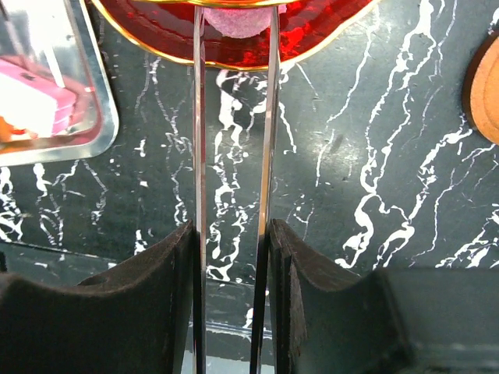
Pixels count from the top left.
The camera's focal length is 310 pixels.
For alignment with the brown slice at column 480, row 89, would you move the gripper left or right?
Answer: Right
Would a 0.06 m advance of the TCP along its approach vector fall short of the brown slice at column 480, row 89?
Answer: Yes
